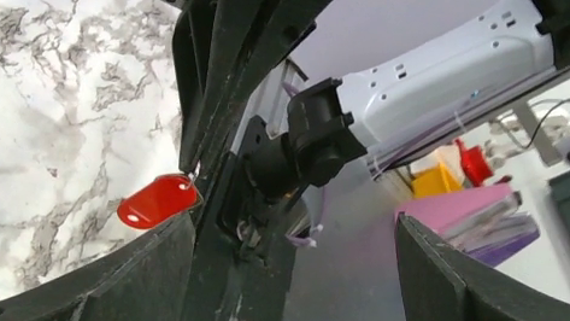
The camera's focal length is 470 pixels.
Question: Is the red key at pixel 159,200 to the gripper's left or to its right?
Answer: Pretty sure it's left.

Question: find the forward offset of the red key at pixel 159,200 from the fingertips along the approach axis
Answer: Close to 5.7 centimetres.

